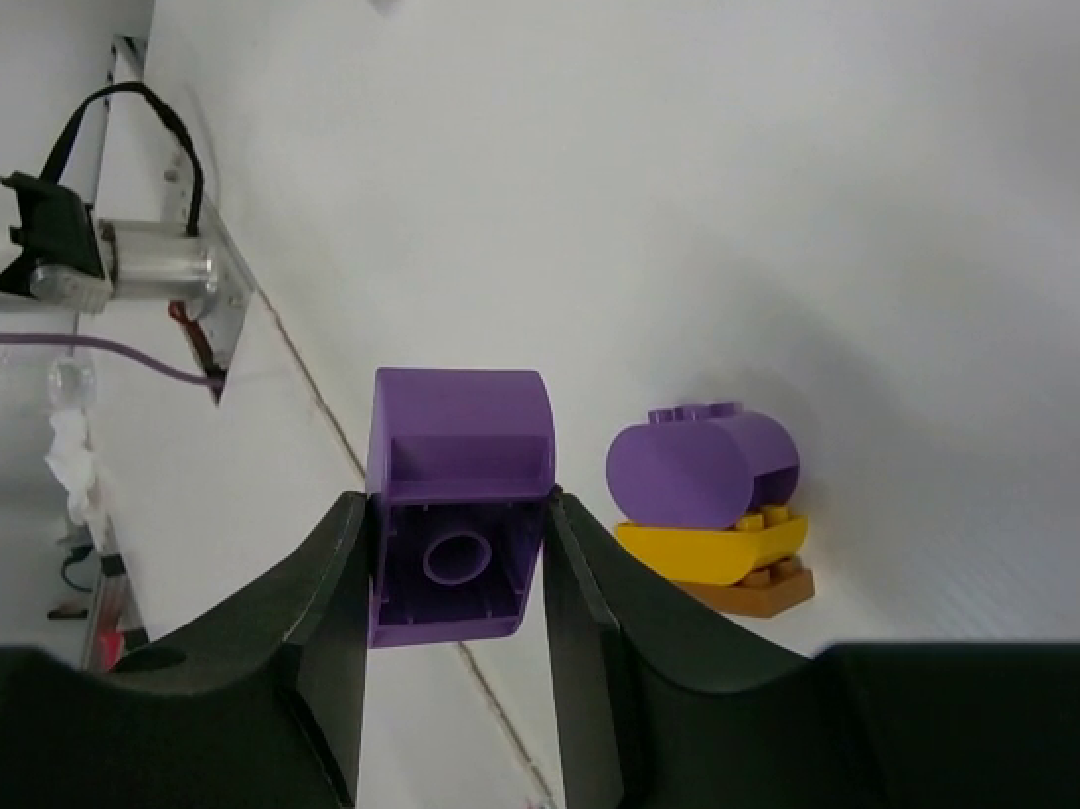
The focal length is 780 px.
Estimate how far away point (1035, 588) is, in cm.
21.9
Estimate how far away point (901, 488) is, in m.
0.246
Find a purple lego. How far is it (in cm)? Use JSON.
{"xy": [462, 452], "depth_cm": 13.4}
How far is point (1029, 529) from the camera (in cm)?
22.0
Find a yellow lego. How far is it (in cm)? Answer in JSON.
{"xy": [717, 557], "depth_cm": 26.4}
